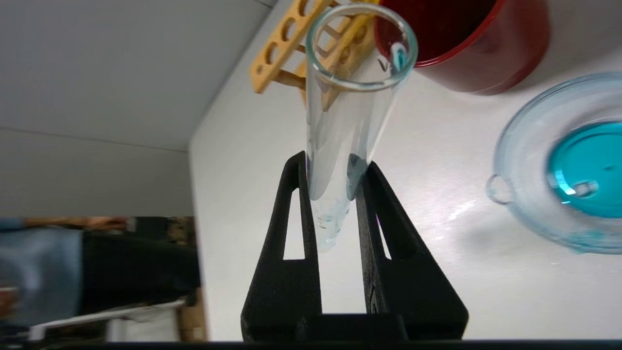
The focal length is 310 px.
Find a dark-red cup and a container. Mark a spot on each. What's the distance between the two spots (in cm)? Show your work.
Dark-red cup: at (466, 43), depth ≈ 16.0 cm
Container: at (514, 145), depth ≈ 21.7 cm
Difference in the image plane ≈ 7.9 cm
Depth difference = 21.7 − 16.0 = 5.7 cm
Distance = √(difference in the image plane² + depth difference²) = √(7.9² + 5.7²) = 9.7 cm
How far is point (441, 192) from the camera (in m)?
0.255
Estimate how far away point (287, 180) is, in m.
0.116
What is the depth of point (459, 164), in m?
0.246
